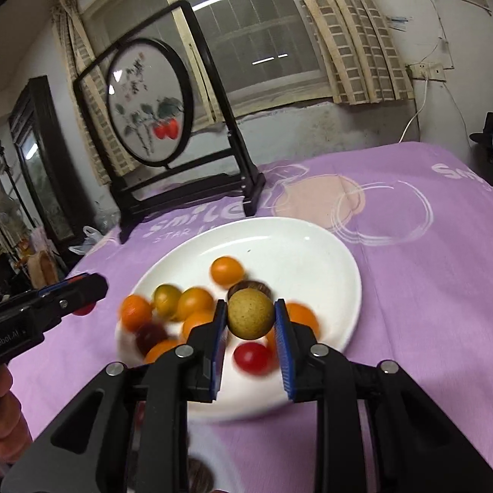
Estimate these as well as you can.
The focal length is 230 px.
Is the round yellow-brown fruit at 250,317 too wide to go between the gripper's fingers at their full opening of 0.05 m?
A. Yes
B. No

B

From the round yellow-brown fruit at 250,317, in which camera directions and by how much does the small red tomato at 251,357 lie? Left/right, up/down, forward/back please.
A. 0.001 m right / 0.046 m up / 0.048 m forward
B. 0.001 m right / 0.046 m down / 0.048 m forward

B

